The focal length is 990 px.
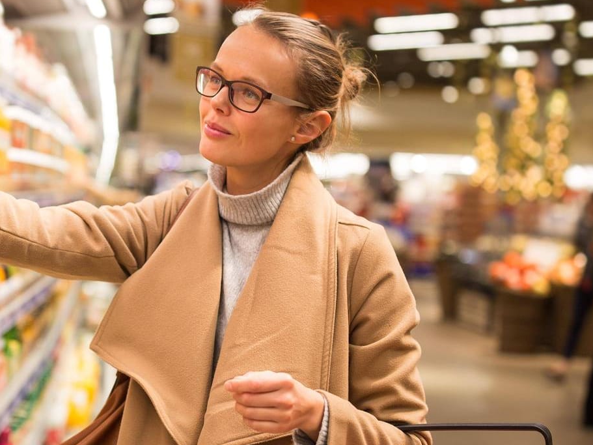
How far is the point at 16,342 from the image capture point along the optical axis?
4003mm

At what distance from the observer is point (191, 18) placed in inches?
363

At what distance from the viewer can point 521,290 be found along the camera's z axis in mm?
11201

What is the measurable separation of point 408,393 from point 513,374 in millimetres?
8260

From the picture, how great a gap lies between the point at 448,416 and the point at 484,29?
11.4 m

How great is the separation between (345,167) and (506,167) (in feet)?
52.2

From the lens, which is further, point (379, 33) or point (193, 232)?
point (379, 33)

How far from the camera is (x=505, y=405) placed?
8.14 m

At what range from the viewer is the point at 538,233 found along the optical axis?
14.7 metres

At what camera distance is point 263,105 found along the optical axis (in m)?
1.79

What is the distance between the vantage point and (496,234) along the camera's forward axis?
14459mm

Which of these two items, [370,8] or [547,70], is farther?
[547,70]

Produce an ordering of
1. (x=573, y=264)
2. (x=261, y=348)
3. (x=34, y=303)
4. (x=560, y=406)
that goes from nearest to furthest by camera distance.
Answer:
(x=261, y=348)
(x=34, y=303)
(x=560, y=406)
(x=573, y=264)

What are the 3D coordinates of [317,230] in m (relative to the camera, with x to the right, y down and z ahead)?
(0.04, 0.01, 1.79)

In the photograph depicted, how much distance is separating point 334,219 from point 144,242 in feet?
1.36

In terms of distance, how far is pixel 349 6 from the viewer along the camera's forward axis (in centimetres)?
1244

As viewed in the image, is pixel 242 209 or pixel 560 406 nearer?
pixel 242 209

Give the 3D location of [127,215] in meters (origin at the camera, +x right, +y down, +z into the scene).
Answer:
(-0.34, -0.01, 1.97)

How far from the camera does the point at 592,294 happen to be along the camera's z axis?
28.4 feet

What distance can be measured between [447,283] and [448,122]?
14.0 meters

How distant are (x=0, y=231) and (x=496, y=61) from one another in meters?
17.0

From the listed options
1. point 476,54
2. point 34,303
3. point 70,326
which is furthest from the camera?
point 476,54

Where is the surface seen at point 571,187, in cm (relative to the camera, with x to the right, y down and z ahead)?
(681, -86, 2591)
